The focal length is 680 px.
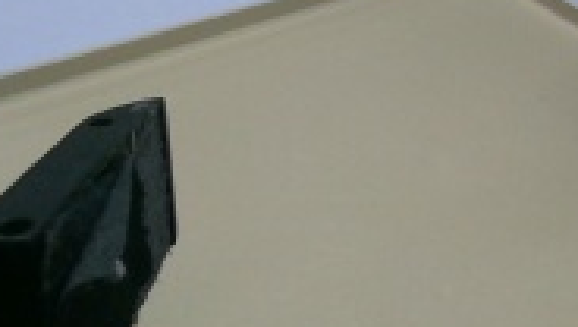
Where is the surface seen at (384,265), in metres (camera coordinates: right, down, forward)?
(0.039, 0.041, 0.279)

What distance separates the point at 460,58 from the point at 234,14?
13.5cm

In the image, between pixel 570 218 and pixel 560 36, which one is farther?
pixel 560 36

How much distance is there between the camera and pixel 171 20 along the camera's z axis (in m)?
0.39

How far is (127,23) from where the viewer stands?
380 millimetres

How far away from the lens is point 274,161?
1.030ft

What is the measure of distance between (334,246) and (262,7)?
16.5 cm

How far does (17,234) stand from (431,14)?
392mm

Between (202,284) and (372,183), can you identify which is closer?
(202,284)

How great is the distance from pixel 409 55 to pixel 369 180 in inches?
4.38

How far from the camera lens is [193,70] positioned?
353mm

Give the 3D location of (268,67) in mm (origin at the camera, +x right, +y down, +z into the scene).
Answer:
(-10, -52, 365)

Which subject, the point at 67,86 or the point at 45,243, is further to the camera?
the point at 67,86

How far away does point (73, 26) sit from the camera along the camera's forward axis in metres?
0.37

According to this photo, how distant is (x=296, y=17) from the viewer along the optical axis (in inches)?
15.84

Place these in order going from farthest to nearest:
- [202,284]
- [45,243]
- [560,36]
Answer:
[560,36], [202,284], [45,243]

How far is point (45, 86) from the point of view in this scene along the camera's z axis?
0.33 metres

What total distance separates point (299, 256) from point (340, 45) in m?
0.15

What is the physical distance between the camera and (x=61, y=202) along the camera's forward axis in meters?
0.07

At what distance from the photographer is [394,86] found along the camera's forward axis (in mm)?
367

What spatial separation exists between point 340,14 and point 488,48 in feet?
0.31

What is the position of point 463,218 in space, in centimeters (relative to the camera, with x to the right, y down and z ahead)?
(7.8, 2.4, 30.3)

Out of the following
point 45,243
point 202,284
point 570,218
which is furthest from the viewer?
point 570,218
